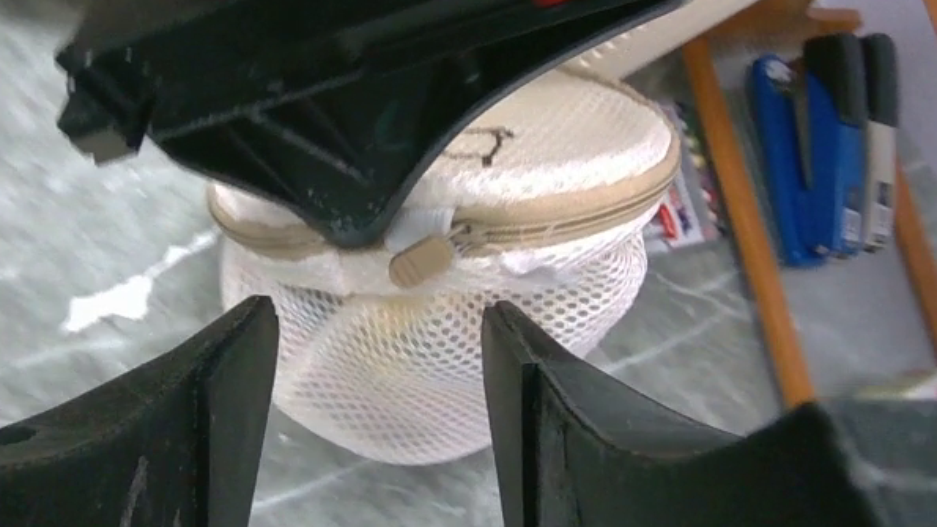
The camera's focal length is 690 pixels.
To put the laundry bag at (528, 210) where the blue stapler at (811, 109) is, should it go right or left in the photo?
right

Is the laundry bag at (528, 210) located up or down from the blue stapler at (811, 109), as seen in the picture?
down

Along the camera's depth axis, is the blue stapler at (811, 109) farther or closer than the laundry bag at (528, 210)?
farther

